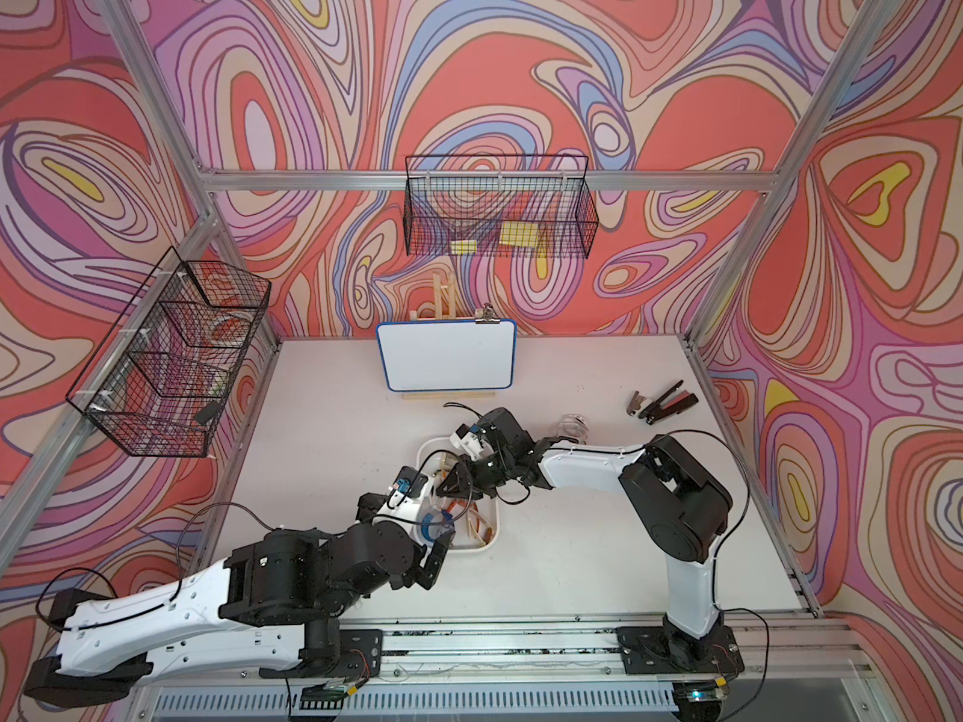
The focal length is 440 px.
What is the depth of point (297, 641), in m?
0.63
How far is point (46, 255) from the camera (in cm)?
59.1
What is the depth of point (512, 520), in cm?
91.5
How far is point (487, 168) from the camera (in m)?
0.92
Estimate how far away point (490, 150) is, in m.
0.90
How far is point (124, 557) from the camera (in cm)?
73.2
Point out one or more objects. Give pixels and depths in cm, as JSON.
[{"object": "base rail", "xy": [561, 670], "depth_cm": 74.2}, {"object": "black binder clip", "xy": [487, 317], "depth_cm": 90.8}, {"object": "white board blue rim", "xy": [415, 356], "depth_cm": 98.8}, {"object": "wooden board easel", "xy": [442, 298], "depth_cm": 90.6}, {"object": "yellow sticky note", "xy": [525, 234], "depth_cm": 91.3}, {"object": "black red pliers", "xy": [652, 410], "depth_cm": 104.5}]
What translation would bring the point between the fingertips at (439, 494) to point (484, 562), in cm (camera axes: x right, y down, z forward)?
8.9, 12.3, -3.0
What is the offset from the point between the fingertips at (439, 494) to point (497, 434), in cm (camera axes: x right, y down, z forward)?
10.7, -13.5, -12.2
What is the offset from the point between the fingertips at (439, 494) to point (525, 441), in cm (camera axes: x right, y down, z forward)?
15.6, -12.0, -10.9
